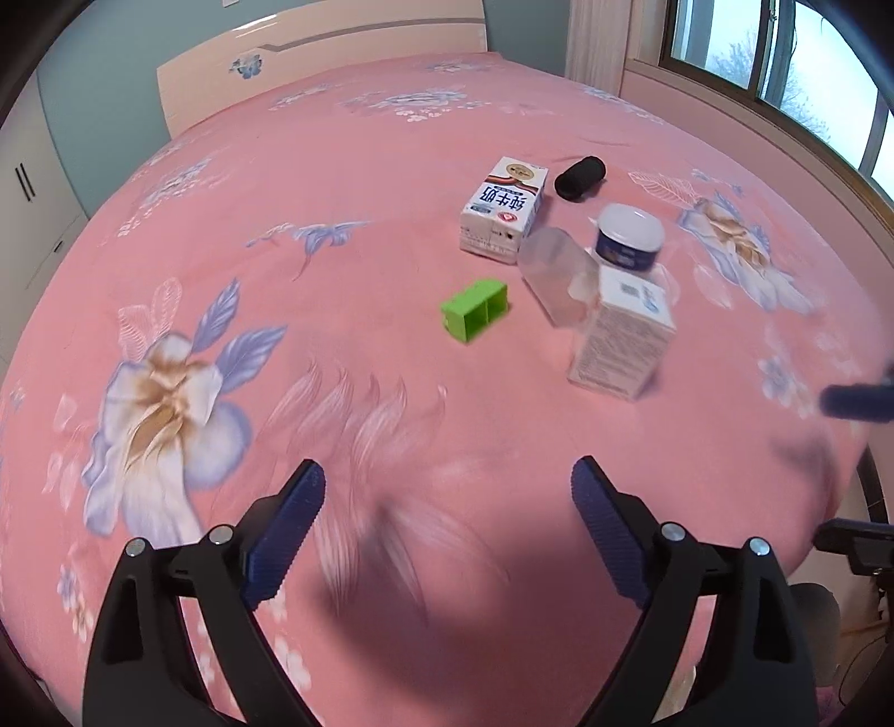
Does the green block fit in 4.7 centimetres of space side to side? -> yes
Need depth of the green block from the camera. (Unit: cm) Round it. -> about 20 centimetres
